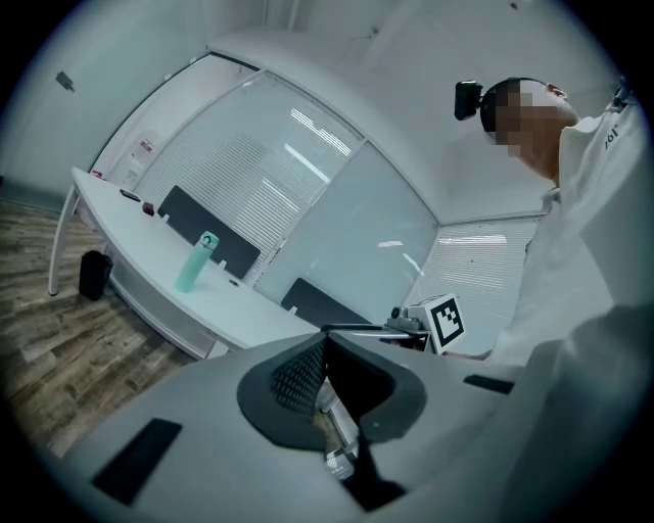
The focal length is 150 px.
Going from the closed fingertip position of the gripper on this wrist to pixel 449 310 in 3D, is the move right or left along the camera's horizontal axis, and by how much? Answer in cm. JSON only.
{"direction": "right", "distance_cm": 15.9}

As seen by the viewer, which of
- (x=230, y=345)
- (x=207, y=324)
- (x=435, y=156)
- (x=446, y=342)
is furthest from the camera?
(x=435, y=156)

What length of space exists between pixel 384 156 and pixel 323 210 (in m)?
0.880

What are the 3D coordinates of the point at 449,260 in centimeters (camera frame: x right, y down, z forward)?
(122.5, 1.6, 131.2)

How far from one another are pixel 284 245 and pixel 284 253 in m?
0.058

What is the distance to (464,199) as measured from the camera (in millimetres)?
1509

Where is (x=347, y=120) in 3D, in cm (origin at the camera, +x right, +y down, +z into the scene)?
(19.7, -130.7, 114.6)

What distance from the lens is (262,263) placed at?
1024mm

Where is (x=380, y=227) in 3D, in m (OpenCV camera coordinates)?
(0.477, -0.286, 1.312)

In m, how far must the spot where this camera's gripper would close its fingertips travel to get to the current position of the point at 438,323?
0.151

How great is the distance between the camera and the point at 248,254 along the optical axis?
0.966 metres

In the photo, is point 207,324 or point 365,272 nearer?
point 207,324

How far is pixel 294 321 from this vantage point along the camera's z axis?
0.958 m

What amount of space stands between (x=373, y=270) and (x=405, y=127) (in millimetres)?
1689

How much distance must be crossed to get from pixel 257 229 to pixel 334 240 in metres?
0.575

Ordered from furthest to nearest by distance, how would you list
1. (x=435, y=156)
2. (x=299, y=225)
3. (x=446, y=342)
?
(x=435, y=156), (x=299, y=225), (x=446, y=342)

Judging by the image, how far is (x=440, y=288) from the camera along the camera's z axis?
1.241m

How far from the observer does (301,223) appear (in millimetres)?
1102

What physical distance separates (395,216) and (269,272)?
1.217 meters

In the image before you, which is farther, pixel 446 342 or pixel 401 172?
pixel 401 172

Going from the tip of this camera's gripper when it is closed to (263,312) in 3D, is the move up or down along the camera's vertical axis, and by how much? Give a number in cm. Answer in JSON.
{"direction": "down", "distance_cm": 23.2}

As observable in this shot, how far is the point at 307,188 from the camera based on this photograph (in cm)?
110.3

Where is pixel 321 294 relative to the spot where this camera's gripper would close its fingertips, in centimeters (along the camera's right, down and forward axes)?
(-4.9, 21.1, 102.3)

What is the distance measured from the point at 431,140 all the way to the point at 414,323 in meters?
2.259

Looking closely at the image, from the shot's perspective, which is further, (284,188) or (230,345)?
(284,188)

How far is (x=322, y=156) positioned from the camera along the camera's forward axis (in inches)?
44.30

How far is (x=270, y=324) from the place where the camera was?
69.4 centimetres
